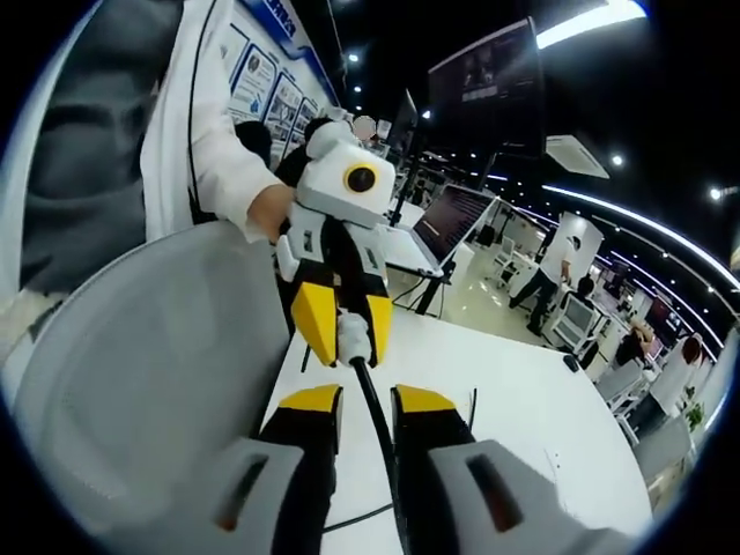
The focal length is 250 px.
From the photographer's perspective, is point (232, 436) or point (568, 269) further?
point (568, 269)

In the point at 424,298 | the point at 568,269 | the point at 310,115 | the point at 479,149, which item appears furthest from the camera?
the point at 310,115

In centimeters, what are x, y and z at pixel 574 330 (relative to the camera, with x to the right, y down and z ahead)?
(221.4, 54.5, 191.1)

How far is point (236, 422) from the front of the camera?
0.847 feet

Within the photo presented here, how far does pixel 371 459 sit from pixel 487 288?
13.546ft

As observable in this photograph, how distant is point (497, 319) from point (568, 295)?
1.049 meters

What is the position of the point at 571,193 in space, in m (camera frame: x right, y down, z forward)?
(4.063, -1.735, 3.413)

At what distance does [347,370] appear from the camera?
16.74 inches

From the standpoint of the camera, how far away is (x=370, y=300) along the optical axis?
0.159 m

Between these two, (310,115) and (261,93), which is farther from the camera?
(310,115)

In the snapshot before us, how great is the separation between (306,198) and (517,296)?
13.190 ft

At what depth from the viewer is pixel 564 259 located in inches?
101.59

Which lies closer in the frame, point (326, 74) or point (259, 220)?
point (259, 220)

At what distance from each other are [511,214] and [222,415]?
6364mm

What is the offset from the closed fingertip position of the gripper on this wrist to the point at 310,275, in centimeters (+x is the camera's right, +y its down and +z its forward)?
(-4.0, -6.4, 2.1)

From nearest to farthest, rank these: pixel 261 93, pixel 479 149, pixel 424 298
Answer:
pixel 479 149
pixel 424 298
pixel 261 93

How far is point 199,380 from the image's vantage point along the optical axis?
0.706ft

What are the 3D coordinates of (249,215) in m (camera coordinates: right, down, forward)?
(-0.137, -0.073, 0.247)

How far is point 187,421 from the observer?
0.588 feet

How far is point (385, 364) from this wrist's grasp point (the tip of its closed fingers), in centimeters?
36.3

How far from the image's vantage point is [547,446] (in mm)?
342

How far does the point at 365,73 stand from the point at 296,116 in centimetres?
148.4

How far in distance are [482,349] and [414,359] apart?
0.264 meters

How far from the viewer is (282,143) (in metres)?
2.633

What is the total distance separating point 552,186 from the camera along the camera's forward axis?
12.491 ft

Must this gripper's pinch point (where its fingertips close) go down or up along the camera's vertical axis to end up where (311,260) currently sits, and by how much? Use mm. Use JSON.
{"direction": "up", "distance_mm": 74}

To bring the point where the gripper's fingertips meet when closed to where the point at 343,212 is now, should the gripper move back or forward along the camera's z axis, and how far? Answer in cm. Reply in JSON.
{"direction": "forward", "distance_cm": 7.3}
